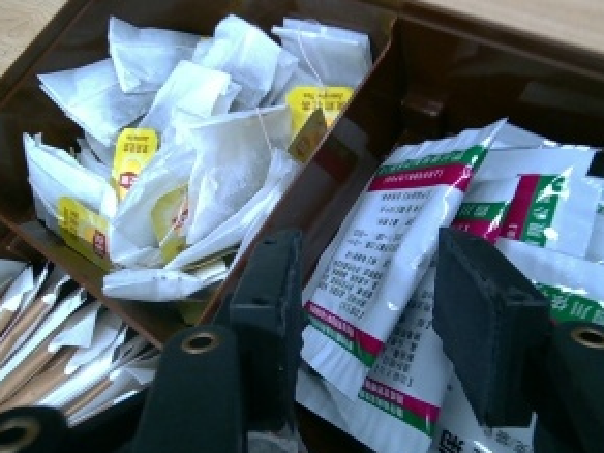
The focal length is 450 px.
Between the surface at <524, 46> and the surface at <29, 69>, the one that comes first in depth is the surface at <524, 46>.
The depth at the surface at <52, 133> is 7.6 inches.
The camera's distance to the surface at <34, 50> comes out to 7.1 inches.
In camera coordinates, the surface at <5, 170> has a depth of 7.3 inches.
Measured from the camera, the surface at <294, 180> is 5.4 inches away.
The distance from the camera to the surface at <23, 154> is 7.4 inches.
The distance of the surface at <52, 133> from the surface at <34, 50> is about 1.3 inches.
